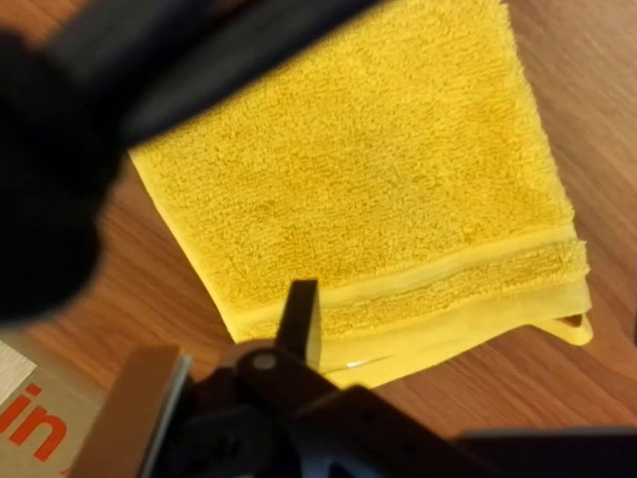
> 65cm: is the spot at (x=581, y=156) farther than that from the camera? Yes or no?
no
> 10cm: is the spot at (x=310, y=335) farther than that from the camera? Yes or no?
yes
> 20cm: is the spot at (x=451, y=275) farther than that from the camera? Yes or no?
yes
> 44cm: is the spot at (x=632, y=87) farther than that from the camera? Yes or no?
no
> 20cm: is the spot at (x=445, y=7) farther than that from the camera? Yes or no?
yes
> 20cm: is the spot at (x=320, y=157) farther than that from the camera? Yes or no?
yes
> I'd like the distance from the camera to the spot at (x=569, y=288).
about 26.6cm
